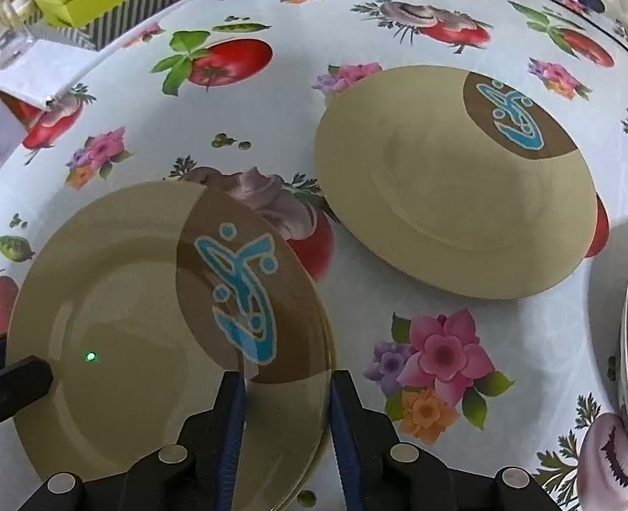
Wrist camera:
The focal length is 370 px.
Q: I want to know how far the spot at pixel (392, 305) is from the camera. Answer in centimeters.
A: 15.4 cm
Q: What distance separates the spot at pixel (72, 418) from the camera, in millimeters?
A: 125 mm
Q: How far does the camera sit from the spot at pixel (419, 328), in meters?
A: 0.148 m
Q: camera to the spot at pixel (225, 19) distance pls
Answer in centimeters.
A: 28.8 cm
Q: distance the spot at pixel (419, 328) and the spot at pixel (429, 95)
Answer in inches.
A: 5.2 in
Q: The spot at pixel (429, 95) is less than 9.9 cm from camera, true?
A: no
